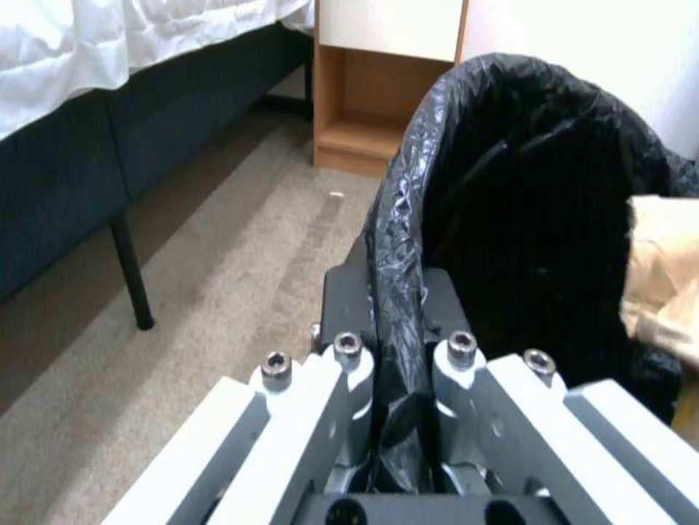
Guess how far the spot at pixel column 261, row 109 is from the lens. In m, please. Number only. 1.454
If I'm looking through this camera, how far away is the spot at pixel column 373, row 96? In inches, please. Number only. 50.8
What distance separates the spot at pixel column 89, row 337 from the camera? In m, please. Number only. 0.621
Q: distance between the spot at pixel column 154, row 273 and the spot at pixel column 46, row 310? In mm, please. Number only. 187
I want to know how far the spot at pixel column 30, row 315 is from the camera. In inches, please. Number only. 25.5
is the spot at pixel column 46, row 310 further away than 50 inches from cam no
